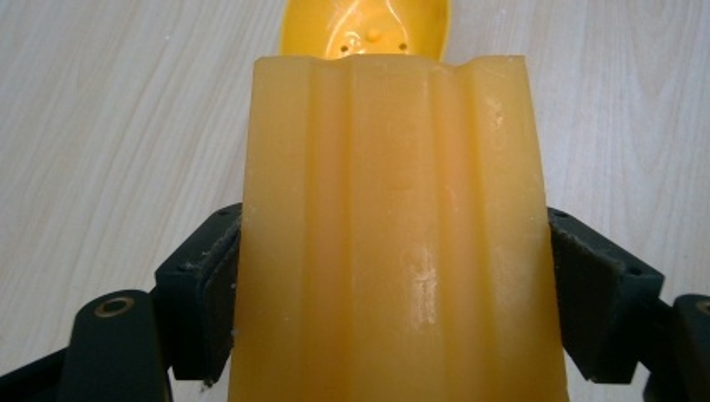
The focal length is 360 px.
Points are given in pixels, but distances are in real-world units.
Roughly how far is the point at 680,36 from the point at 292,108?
0.781 feet

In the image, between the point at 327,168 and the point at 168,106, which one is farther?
the point at 168,106

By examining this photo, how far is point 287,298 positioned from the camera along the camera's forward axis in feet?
0.247

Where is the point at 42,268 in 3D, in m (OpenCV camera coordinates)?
(-0.189, 0.041, 0.218)

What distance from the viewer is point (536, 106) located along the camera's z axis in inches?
7.96

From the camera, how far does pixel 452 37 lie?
220mm

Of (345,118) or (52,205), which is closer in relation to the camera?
(345,118)

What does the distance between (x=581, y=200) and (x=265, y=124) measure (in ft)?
0.565

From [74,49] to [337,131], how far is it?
28.0 centimetres

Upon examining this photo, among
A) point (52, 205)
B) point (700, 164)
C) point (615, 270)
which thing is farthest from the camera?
point (52, 205)

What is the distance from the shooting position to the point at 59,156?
0.237 m

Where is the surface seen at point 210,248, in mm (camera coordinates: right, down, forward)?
(-28, 9, 71)

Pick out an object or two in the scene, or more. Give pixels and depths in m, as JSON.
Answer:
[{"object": "bowl", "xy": [369, 27], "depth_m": 0.204}, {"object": "handle", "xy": [389, 235], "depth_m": 0.077}]

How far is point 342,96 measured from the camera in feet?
0.277

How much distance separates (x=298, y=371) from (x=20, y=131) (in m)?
0.290

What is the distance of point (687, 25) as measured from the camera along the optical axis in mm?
202

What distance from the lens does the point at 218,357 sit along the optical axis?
0.072m

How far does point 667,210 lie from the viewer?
18.0 cm
